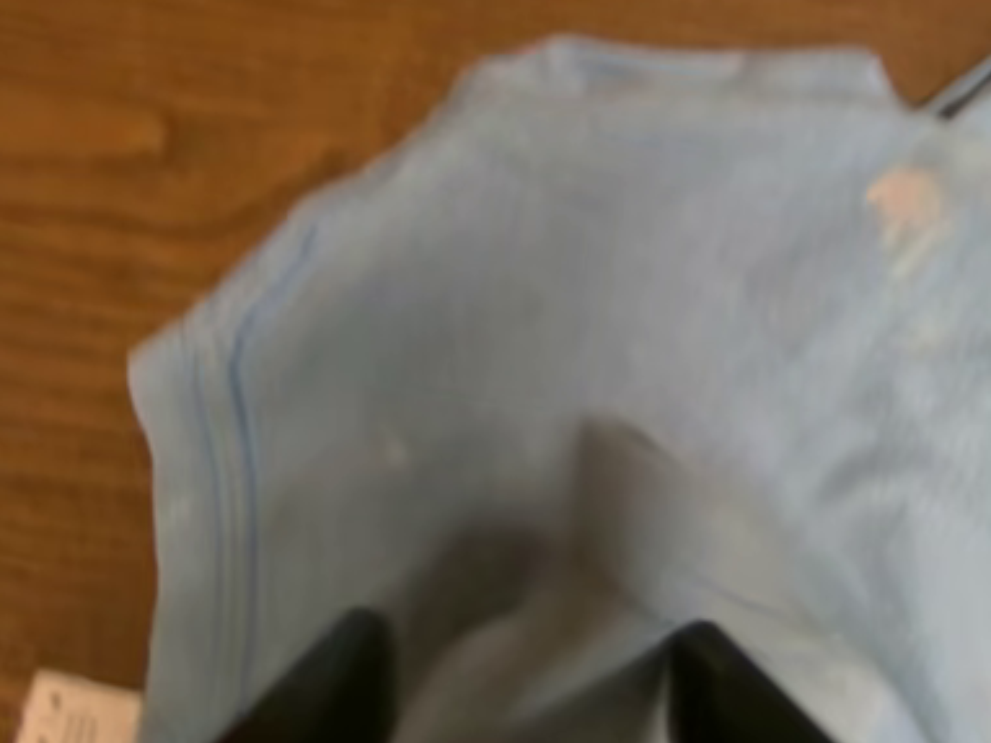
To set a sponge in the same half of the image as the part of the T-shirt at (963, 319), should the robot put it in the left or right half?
Right
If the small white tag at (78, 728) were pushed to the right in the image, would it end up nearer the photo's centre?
Yes
